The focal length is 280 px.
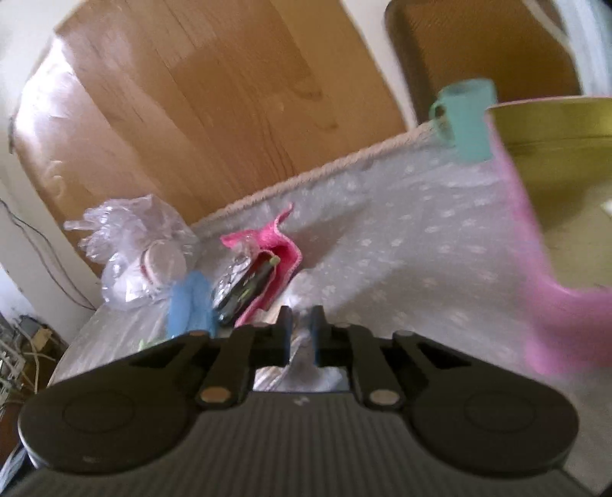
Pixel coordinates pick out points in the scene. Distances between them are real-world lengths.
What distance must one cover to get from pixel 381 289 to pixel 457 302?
65 mm

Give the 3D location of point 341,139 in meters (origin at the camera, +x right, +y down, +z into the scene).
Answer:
(0.051, -0.155, 0.381)

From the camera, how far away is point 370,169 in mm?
387

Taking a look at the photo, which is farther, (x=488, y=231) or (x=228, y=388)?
(x=488, y=231)

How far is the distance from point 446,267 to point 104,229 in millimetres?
532

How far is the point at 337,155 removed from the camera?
395mm

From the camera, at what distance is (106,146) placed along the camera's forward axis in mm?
389

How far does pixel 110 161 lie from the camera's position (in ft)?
1.330

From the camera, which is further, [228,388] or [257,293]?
[257,293]

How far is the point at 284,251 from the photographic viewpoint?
29.6cm

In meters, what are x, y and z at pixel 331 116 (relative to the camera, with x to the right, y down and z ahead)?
(0.036, -0.184, 0.365)

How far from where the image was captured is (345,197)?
40.2 cm

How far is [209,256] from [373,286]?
0.306 m

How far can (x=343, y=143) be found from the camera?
0.385 metres

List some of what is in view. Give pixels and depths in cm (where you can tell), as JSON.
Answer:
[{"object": "blue case", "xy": [189, 306], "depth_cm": 29.8}, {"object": "pink cloth", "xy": [277, 264], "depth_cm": 28.3}, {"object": "clear plastic packet", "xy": [302, 367]}, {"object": "pink tin", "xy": [555, 184]}]

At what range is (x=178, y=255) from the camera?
406 mm

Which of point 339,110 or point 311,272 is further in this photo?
point 339,110

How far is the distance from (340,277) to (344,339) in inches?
6.46
